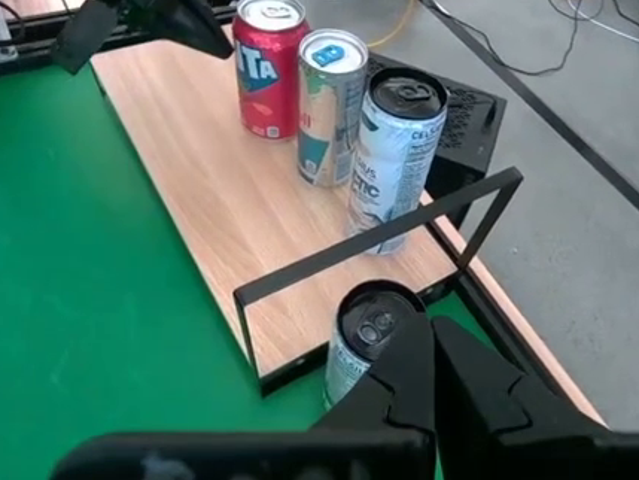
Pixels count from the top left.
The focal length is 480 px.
distance camera the spot at pixel (79, 255)
Measure in metres.

approx. 0.47 m

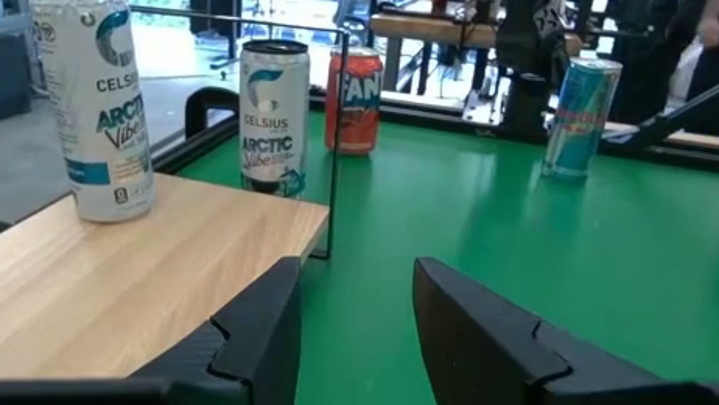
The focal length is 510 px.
distance camera the spot at pixel (150, 334)
Measure in metres.

approx. 0.26 m

